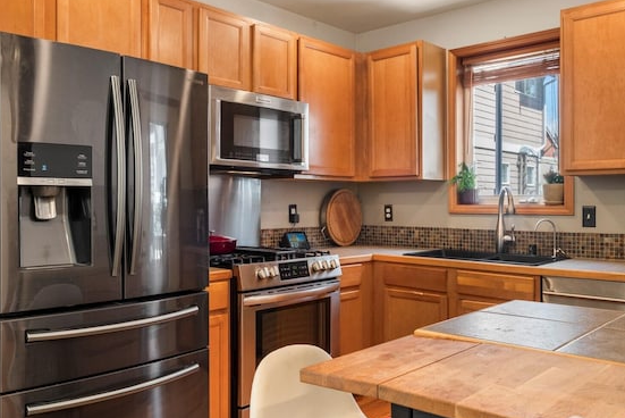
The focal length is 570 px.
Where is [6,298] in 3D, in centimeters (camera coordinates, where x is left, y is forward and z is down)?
(102, 189, 30)

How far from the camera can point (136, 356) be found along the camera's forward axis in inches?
86.7

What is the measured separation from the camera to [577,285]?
2751 mm

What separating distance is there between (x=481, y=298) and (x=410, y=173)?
3.28 feet

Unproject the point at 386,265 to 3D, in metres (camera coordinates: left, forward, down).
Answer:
(-0.45, 3.51, 0.35)

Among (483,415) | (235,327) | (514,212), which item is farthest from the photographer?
(514,212)

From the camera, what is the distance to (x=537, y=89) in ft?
12.1

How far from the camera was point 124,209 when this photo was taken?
2.16 metres

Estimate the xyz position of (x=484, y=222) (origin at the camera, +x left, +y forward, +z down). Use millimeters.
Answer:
(-1139, 3759, 86)

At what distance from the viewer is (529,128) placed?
3741 mm

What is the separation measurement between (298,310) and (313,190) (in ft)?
4.13

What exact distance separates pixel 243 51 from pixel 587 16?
1.85 metres

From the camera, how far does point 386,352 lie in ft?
4.17

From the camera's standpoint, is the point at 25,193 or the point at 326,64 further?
the point at 326,64

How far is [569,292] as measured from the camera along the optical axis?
2.78 metres

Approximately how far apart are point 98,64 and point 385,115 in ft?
7.09

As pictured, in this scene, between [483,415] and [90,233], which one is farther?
[90,233]

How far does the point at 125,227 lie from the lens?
2.16 metres

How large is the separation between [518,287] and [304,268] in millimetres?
1109

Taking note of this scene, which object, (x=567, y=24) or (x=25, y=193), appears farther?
(x=567, y=24)

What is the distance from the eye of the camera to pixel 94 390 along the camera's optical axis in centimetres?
207

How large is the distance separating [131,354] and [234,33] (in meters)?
1.82

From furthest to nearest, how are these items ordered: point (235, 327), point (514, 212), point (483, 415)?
point (514, 212) > point (235, 327) > point (483, 415)
